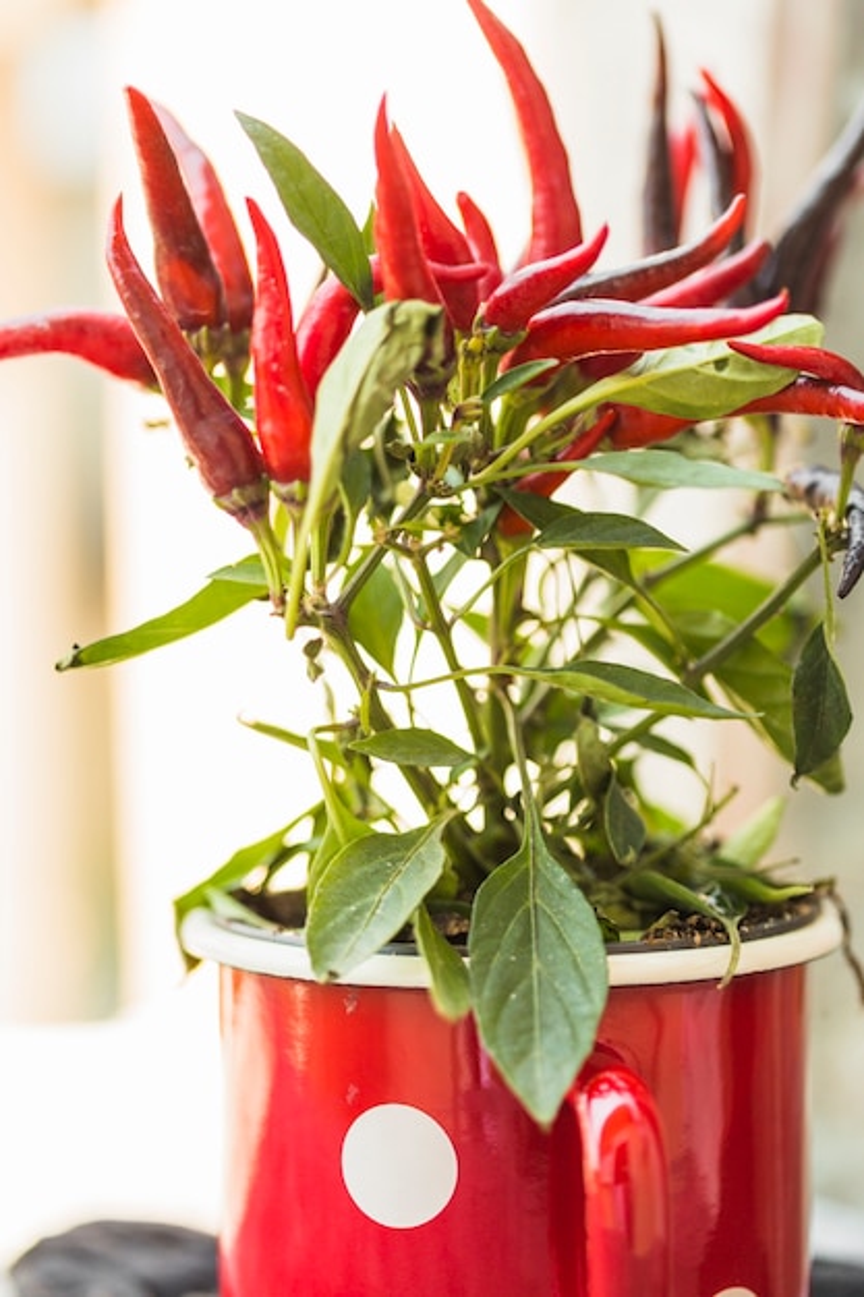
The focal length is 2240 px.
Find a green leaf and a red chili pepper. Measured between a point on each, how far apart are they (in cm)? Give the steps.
Green leaf: pixel (357, 405), depth ≈ 26.8 cm
Red chili pepper: pixel (191, 390), depth ≈ 30.0 cm
Gap in the image plane ≈ 2.4 cm
Depth gap = 30.0 - 26.8 = 3.2 cm
Straight-line distance = √(gap in the image plane² + depth gap²) = √(2.4² + 3.2²) = 4.0 cm
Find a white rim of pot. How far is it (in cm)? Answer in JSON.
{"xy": [417, 976], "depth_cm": 30.7}
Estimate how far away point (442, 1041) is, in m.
0.31
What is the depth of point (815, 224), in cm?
38.8
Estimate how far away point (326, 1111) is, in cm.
31.7
